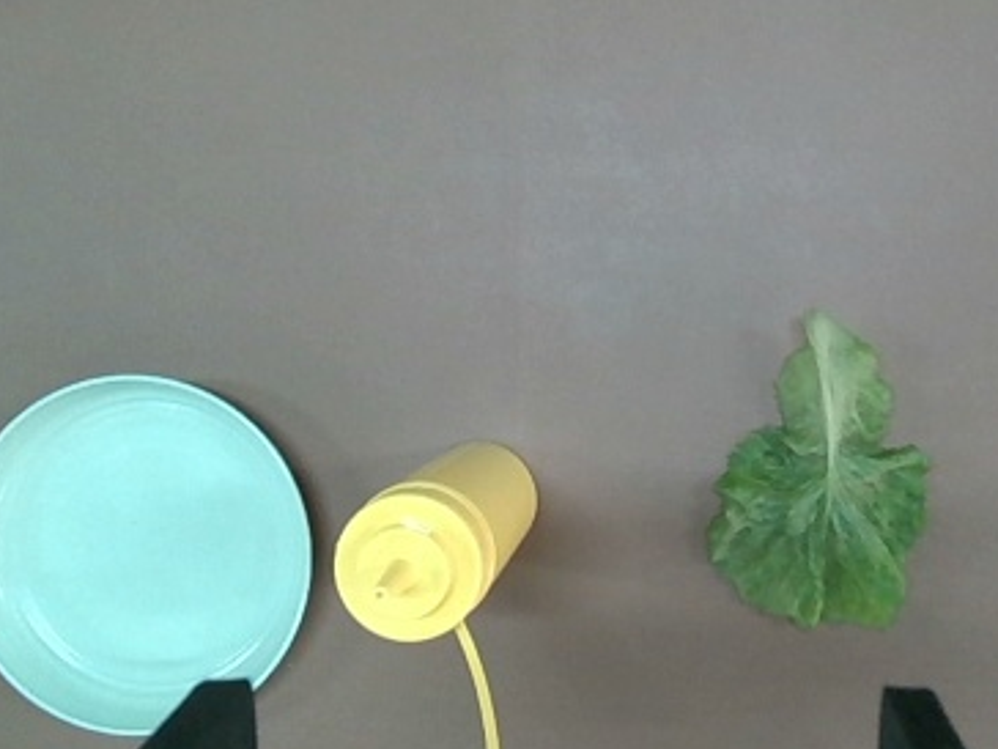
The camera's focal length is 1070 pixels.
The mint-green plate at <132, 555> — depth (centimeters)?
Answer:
~59 cm
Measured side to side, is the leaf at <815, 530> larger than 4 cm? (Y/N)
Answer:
Y
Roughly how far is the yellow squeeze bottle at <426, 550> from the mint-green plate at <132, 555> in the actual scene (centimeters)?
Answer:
~27 cm
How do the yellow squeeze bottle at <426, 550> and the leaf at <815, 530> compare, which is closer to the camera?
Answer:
The yellow squeeze bottle
